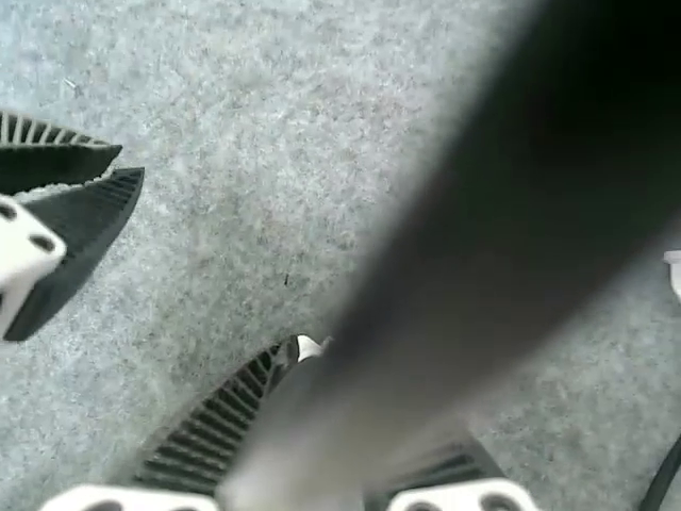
The point at (30, 172) has a depth from the camera of 117 mm.
The point at (464, 89) has a depth from the camera of 206 mm.
The point at (281, 211) has a depth from the camera of 206 mm.
The point at (90, 455) has a depth from the camera of 186 mm.
The point at (570, 433) has a depth from the camera of 177 mm.
